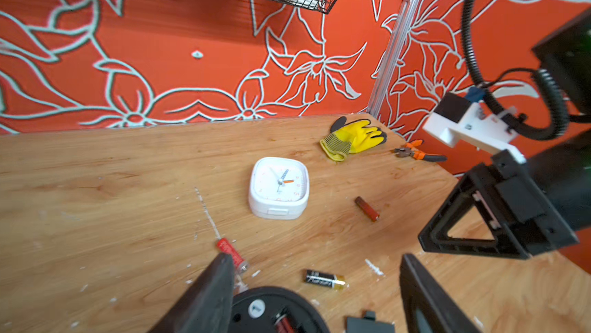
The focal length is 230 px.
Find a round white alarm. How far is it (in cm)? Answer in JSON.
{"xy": [280, 176], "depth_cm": 37.9}
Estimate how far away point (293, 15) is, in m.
0.556
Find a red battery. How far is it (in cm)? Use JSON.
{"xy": [241, 265], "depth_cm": 27.0}
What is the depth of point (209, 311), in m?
0.078
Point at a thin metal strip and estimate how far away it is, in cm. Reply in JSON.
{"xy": [407, 19], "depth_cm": 72.7}
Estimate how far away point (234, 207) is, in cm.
35.0
